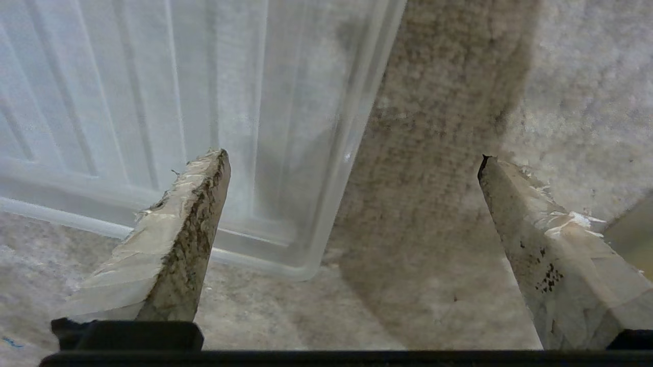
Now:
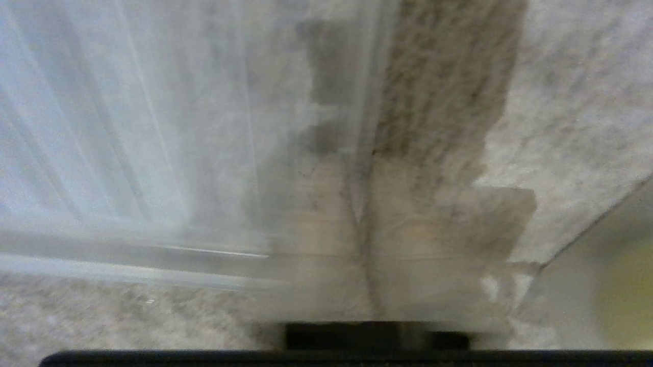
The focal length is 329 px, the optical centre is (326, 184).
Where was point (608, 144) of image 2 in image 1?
[619, 158]
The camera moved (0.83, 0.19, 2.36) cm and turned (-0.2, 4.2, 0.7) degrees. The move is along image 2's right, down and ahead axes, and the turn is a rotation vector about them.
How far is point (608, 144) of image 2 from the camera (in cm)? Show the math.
In image 1: (619, 158)
Lens distortion: small
With the camera's turn undone = (619, 158) rotated by (0.2, -4.2, -0.7) degrees = (578, 155)
Shift in x = 578 − 608 = -30 px
Pixels from centre = 578 − 326 = 252 px
Depth = (focal length × move right − pixels from centre × move ahead) / shift = (329 × 0.83 − 252 × 2.36) / (-30) = (273.07 − 594.72) / (-30) = -321.65 / (-30) = 10.7 cm
